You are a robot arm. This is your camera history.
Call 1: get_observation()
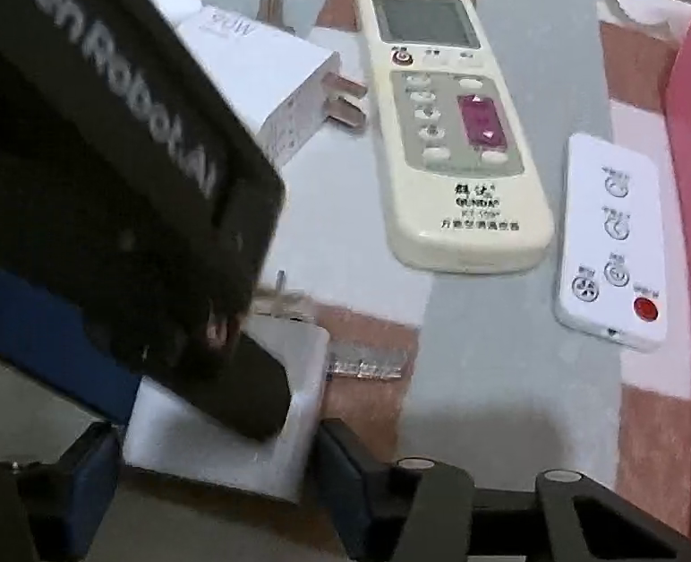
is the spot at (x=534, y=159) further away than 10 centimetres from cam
Yep.
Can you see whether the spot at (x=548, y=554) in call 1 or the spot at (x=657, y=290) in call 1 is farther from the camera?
The spot at (x=657, y=290) in call 1 is further away.
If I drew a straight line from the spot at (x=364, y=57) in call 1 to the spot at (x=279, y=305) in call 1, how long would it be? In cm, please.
approx 11 centimetres
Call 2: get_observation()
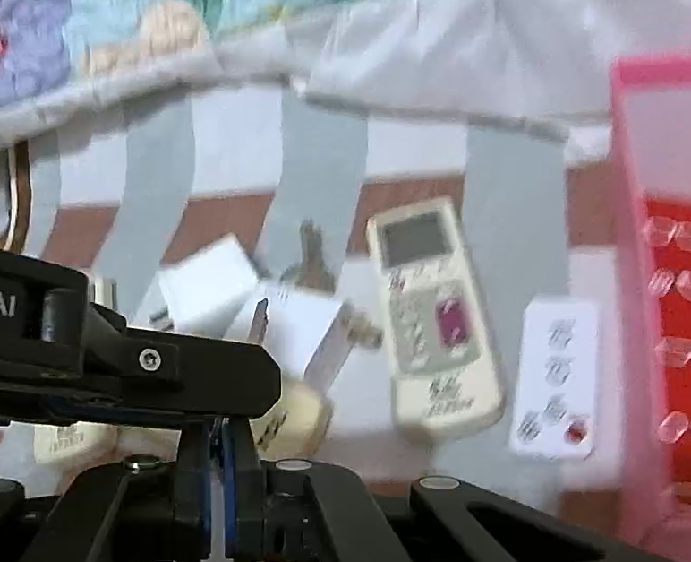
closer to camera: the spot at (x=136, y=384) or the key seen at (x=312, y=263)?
The spot at (x=136, y=384), it seems.
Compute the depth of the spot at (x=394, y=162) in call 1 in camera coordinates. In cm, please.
21 centimetres.
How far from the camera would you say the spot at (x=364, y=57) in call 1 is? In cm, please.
25 centimetres or so.
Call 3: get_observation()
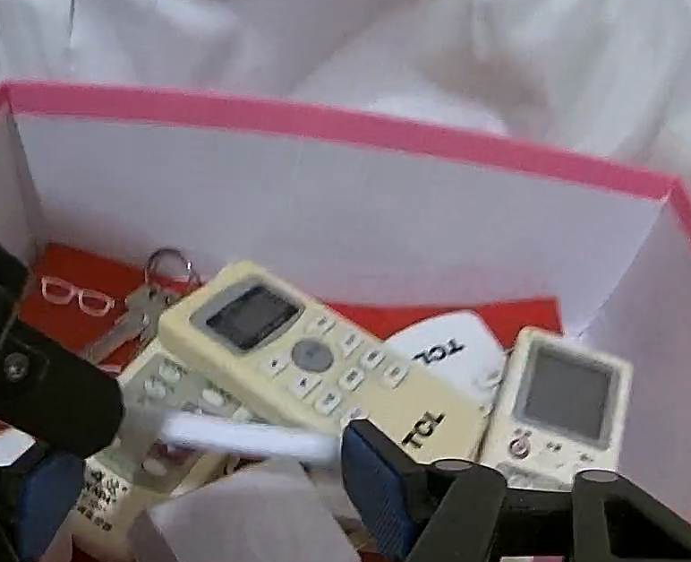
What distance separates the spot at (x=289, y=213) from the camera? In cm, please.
The camera is 27 centimetres from the spot at (x=289, y=213).
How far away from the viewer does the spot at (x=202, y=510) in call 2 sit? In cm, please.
I'd say 9 centimetres.
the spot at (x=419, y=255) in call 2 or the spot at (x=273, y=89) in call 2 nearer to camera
The spot at (x=419, y=255) in call 2, by the look of it.
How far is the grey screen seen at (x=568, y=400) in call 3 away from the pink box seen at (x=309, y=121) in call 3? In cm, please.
Looks like 14 centimetres.
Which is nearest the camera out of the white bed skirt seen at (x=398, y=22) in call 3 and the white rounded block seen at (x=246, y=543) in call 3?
The white rounded block is closer.
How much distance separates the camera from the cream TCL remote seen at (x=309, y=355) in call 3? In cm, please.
Its depth is about 24 centimetres.
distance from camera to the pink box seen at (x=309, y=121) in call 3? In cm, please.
Somewhere near 24 centimetres.
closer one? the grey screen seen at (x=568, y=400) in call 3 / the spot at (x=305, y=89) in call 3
The grey screen seen at (x=568, y=400) in call 3 is in front.
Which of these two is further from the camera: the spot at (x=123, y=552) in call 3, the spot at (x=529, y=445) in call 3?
I think the spot at (x=529, y=445) in call 3.
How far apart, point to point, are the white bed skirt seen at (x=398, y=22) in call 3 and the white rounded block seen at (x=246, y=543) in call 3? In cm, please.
Just about 24 centimetres.
